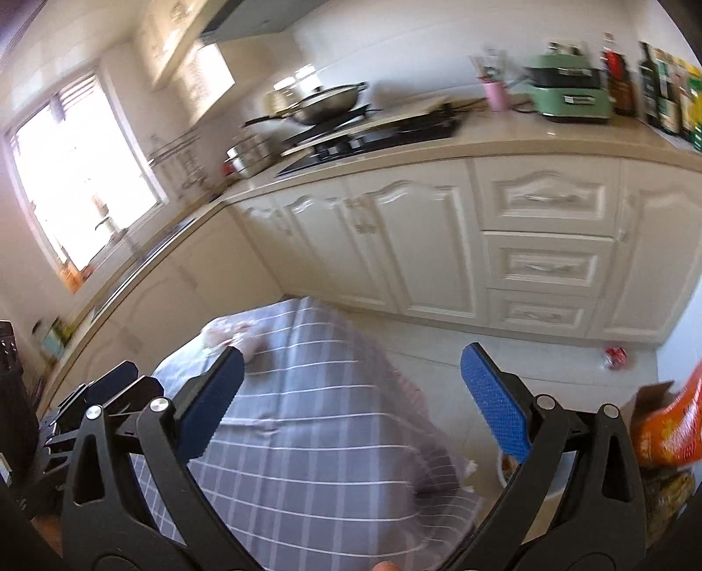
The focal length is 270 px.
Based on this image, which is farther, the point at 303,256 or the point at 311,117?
the point at 303,256

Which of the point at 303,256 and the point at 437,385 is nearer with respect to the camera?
the point at 437,385

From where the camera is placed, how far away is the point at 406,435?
23.5cm

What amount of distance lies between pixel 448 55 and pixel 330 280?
3.865 feet

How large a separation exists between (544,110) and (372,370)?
761 mm

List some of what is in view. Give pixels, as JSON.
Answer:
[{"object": "pale blue bin", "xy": [505, 468]}, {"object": "orange printed bag", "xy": [671, 426]}, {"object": "crushed red can", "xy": [615, 356]}]

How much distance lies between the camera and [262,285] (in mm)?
1558

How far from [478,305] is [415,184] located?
1.649 ft

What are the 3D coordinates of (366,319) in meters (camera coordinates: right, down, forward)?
(0.068, 0.248, 1.375)

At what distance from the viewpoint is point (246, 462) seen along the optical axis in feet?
0.813

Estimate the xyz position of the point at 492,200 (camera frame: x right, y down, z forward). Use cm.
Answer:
(36.4, -18.2, 62.3)

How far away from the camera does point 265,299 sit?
158.4 cm

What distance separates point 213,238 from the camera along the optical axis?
4.214 feet

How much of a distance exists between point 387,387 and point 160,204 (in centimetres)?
196.7

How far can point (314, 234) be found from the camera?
1124 millimetres

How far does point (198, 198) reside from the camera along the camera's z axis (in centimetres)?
168.1

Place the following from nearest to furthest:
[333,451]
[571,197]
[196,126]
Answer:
1. [333,451]
2. [571,197]
3. [196,126]

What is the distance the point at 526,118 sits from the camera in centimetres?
58.6
